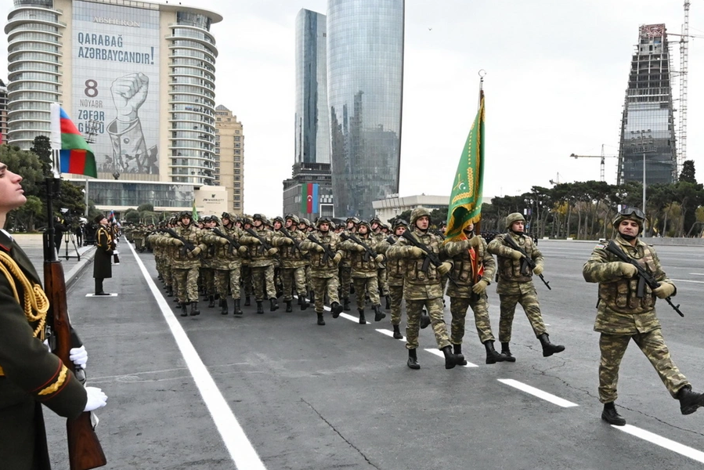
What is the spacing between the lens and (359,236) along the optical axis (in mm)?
12697

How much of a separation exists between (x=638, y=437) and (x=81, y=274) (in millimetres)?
22134

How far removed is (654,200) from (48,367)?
2907 inches

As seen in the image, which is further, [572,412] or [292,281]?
[292,281]

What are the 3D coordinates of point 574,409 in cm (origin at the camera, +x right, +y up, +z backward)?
(203, -159, -610)

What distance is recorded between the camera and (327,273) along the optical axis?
1218 centimetres

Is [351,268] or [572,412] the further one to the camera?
[351,268]

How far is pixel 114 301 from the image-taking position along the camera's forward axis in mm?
15644

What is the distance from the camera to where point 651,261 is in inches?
229

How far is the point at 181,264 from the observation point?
13.3 m

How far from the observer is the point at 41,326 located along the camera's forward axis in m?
2.50

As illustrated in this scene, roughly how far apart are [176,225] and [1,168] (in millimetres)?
12956

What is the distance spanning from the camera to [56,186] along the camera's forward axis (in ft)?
11.6

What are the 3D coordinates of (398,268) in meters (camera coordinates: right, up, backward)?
(0.64, -0.45, -9.08)

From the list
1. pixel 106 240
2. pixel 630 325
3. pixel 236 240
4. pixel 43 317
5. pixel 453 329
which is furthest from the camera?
pixel 106 240

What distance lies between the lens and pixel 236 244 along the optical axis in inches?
527

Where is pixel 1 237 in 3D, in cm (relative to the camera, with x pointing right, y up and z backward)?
(-123, -1, -241)

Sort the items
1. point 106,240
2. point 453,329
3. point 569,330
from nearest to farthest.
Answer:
1. point 453,329
2. point 569,330
3. point 106,240

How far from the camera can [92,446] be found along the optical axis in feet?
8.48

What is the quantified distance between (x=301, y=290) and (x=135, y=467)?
28.2ft

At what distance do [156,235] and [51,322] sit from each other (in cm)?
1641

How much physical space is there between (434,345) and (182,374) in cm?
351

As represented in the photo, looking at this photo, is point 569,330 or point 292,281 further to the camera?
point 292,281
